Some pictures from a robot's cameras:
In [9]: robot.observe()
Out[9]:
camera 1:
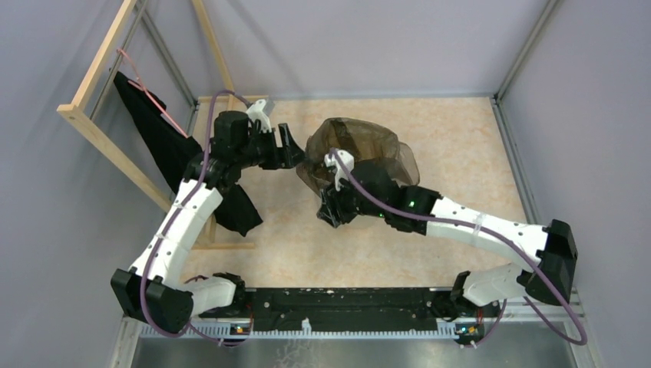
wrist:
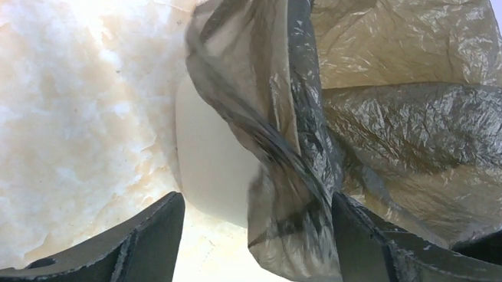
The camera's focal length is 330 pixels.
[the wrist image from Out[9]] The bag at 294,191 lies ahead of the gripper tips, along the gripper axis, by 0.008 m.
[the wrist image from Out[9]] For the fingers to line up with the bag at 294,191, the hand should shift 0.018 m to the right.
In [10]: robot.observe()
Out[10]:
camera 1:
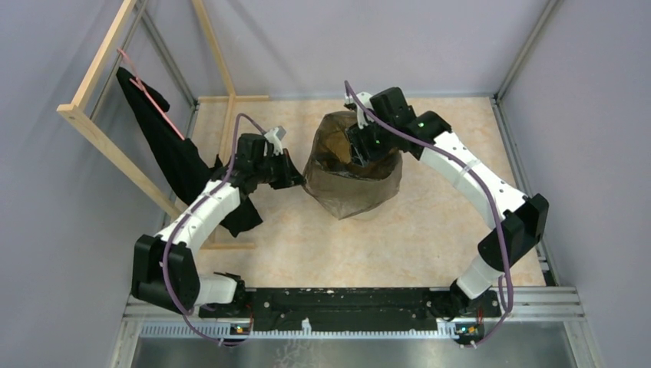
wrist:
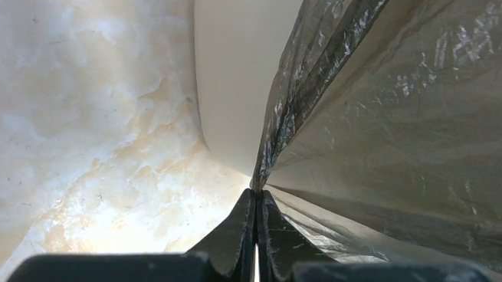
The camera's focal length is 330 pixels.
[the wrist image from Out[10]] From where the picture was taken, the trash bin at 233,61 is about 0.234 m away.
